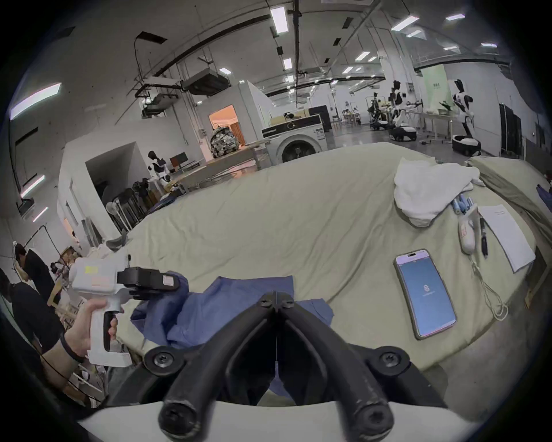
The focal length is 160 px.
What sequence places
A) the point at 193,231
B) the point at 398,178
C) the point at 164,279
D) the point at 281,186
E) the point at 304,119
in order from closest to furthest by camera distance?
1. the point at 164,279
2. the point at 398,178
3. the point at 193,231
4. the point at 281,186
5. the point at 304,119

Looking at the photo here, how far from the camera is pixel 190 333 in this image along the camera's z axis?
0.230 m

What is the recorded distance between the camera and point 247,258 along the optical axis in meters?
0.395

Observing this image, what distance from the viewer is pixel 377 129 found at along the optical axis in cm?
484.9

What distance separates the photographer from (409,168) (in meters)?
0.472

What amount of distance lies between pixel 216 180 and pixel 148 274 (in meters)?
1.167

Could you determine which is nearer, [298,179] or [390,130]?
[298,179]

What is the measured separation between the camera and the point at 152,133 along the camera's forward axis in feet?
13.209

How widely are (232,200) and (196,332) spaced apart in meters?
0.615

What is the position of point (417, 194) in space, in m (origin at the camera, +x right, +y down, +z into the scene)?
(0.374, -0.069, 0.322)

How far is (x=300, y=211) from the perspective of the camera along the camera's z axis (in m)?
0.494

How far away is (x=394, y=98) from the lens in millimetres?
2515

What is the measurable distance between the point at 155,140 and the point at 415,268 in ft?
21.547

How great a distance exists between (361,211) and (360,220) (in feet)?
0.130

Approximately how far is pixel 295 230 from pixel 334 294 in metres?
0.213

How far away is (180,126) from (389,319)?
7.283 metres

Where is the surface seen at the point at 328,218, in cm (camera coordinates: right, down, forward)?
(14.0, -0.7, 42.2)

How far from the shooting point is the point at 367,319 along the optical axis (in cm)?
19.0

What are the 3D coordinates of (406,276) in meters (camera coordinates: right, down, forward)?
(0.220, 0.093, 0.207)

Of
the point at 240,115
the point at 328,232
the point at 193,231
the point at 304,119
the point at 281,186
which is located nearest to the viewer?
the point at 328,232

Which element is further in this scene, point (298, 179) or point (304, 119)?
point (304, 119)

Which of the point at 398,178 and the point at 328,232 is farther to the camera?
the point at 398,178

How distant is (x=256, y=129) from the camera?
223.22 inches
